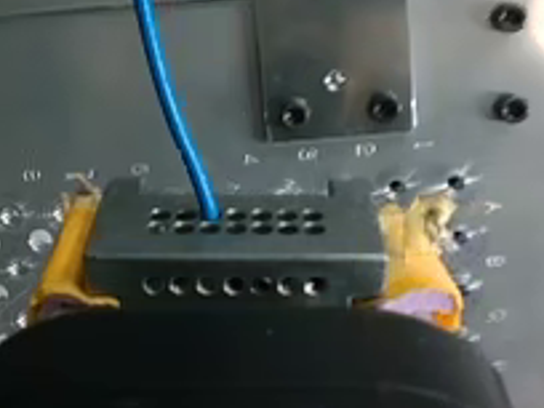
(1) Farther one, the dark grey connector located at [230, 238] or the spot at pixel [9, 145]?
Solution: The spot at pixel [9, 145].
(2) Tell me if the spot at pixel [265, 225] is nearer to the camera than 26cm.
Solution: Yes.
(3) How much is the distance from the dark grey connector located at [230, 238] to the spot at pixel [342, 6]?
Solution: Around 16.7cm.
(4) Work out which of the spot at pixel [193, 292] and the spot at pixel [17, 212] is closer to the camera.
Solution: The spot at pixel [193, 292].
(5) Please estimate how far the spot at pixel [44, 30] lies from the spot at pixel [196, 300].
Solution: Around 18.7cm.
(6) From the camera's point of view, which is nearer: the spot at pixel [342, 6] or the spot at pixel [196, 300]?
Solution: The spot at pixel [196, 300].
